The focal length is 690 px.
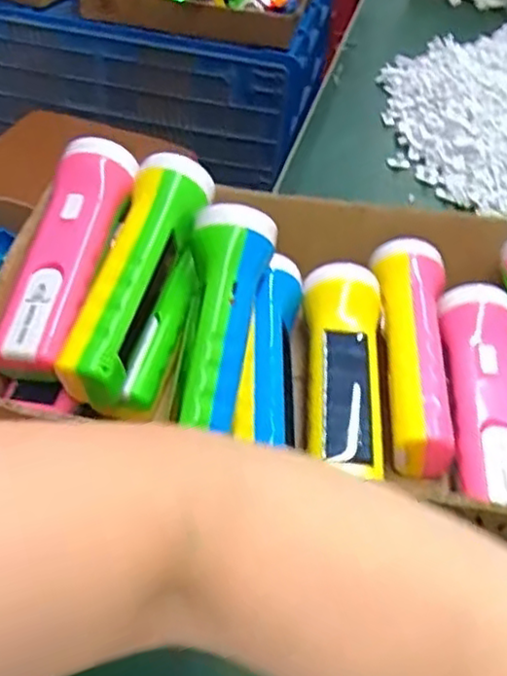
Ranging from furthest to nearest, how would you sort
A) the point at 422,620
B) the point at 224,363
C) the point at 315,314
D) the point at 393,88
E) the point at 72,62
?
the point at 72,62 → the point at 393,88 → the point at 315,314 → the point at 224,363 → the point at 422,620

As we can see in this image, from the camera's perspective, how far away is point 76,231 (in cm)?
41.5

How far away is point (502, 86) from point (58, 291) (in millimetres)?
538

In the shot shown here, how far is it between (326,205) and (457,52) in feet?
1.29

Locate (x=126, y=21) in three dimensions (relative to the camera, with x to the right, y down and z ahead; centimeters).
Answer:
(-24.1, -60.1, 123.2)

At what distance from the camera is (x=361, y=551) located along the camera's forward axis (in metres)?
0.21

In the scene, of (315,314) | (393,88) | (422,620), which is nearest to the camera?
(422,620)

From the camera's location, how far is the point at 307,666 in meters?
0.23

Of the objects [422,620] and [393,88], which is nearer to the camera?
[422,620]

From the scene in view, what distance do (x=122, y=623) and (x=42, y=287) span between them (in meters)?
0.23

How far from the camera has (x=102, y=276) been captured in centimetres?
39.3

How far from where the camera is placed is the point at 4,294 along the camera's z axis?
1.281 feet

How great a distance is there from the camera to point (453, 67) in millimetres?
722

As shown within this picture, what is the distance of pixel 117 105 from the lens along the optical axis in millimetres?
1343

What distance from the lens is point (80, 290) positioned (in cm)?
39.7

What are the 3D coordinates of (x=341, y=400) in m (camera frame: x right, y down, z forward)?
(0.051, 0.034, 0.411)

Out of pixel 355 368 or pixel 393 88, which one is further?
pixel 393 88

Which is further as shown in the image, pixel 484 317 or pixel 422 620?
pixel 484 317

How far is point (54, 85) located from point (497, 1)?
0.86 metres

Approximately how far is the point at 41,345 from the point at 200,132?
1.07 metres

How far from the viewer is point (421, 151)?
2.110 feet

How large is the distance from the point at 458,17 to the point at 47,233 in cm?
75.4

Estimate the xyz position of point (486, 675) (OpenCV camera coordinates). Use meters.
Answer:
(0.067, 0.096, 0.213)
